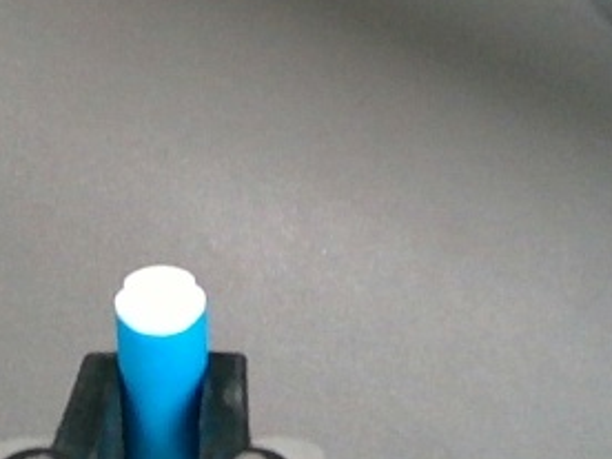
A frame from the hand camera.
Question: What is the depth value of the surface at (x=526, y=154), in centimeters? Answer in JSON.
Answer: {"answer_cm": 39.8}

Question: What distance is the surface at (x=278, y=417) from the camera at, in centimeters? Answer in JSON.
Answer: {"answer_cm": 34.5}

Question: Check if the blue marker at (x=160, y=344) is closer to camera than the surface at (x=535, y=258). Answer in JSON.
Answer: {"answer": true}

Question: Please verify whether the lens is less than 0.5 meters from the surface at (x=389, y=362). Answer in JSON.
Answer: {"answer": true}

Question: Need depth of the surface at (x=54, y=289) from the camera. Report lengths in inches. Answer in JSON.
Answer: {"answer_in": 13.0}

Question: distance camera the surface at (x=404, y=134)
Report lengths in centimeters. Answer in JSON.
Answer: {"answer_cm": 38.4}

